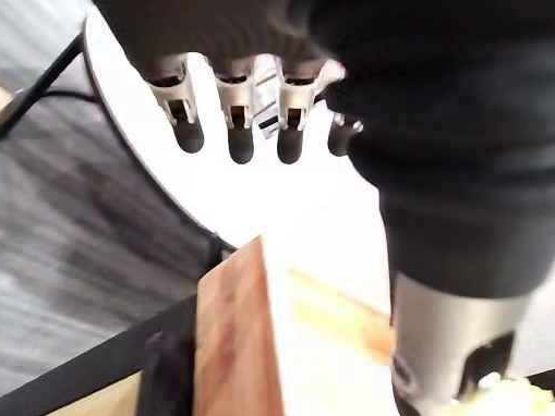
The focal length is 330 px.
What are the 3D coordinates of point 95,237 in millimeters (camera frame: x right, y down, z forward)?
(-495, 83, 890)

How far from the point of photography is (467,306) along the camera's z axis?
0.223ft

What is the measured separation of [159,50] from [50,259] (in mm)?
855

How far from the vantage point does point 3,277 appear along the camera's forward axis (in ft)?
2.22

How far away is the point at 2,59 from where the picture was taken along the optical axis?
0.95 meters

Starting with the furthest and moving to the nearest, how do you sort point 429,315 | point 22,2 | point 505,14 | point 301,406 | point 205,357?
point 22,2
point 205,357
point 301,406
point 429,315
point 505,14

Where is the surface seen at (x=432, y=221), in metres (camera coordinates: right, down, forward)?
(0.030, 0.003, 0.064)

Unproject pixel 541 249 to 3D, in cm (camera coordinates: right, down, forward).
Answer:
(5.1, 0.8, 6.3)

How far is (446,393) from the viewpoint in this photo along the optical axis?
0.254 feet

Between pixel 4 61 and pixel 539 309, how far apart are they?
1433 mm

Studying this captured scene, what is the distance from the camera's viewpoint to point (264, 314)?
0.19 meters

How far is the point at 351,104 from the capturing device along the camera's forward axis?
2.64 inches

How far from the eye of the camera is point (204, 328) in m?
0.22

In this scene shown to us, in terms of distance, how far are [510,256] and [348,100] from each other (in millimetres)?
43

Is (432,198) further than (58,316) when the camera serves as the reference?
No

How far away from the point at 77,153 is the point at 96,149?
70 mm

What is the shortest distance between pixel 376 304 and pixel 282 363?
13.9 cm

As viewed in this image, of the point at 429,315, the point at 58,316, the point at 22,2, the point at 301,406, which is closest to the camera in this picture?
the point at 429,315

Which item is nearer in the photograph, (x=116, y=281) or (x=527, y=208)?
(x=527, y=208)

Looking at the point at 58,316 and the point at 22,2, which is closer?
the point at 58,316

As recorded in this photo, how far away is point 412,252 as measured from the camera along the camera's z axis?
0.07 meters

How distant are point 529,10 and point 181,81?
0.12m

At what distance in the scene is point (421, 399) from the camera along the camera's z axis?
0.267 ft
